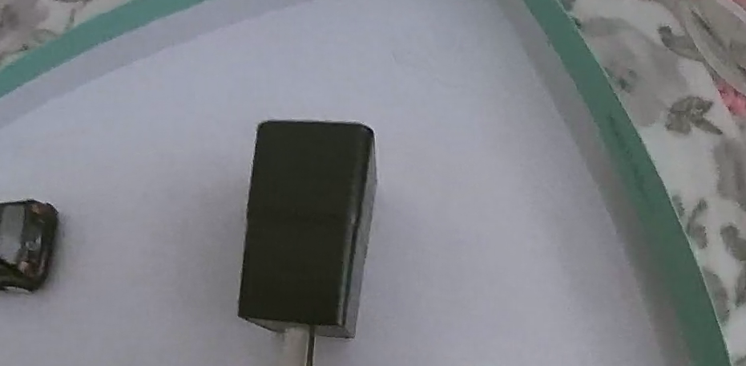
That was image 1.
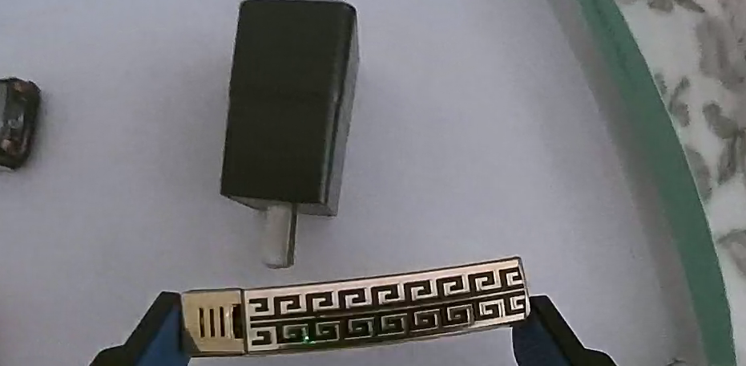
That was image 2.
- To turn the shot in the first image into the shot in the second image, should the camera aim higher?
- no
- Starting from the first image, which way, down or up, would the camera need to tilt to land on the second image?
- down
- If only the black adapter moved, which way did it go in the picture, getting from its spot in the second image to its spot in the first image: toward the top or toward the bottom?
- toward the bottom
